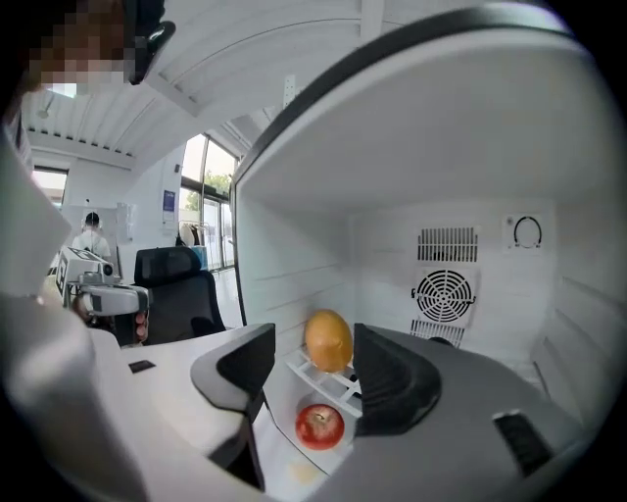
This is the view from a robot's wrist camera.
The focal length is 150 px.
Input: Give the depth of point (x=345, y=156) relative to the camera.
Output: Close to 9.3 cm.
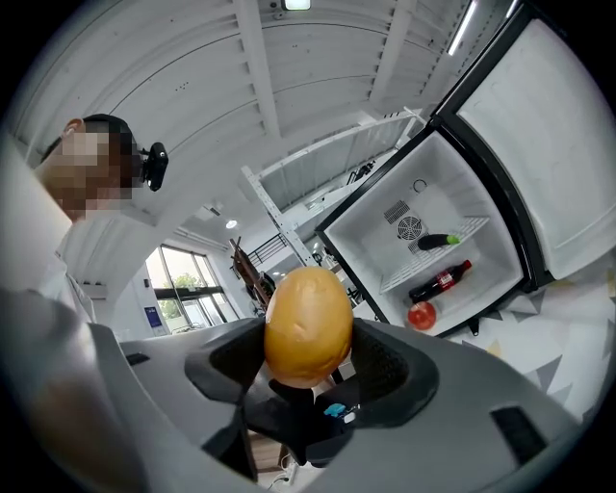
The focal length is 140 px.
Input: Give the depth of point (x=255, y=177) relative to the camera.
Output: Close to 84.0 cm.
